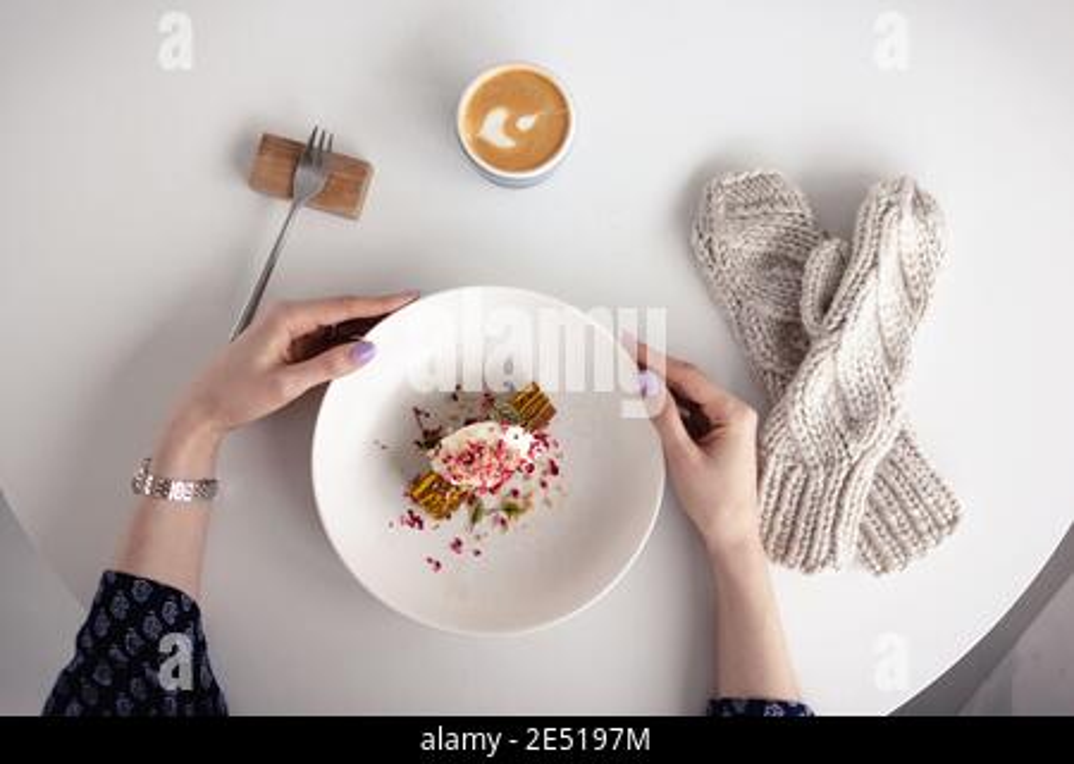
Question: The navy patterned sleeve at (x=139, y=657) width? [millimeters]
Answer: Roughly 105 mm.

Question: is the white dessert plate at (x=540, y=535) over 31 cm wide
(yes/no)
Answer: No.

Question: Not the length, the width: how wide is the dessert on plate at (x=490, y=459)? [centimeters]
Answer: Roughly 7.4 cm.

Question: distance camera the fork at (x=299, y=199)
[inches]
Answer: Roughly 37.1 in.

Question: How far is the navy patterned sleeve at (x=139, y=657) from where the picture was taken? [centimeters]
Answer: Roughly 89.1 cm.

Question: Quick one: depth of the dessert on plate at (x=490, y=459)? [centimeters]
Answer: Roughly 89.0 cm.

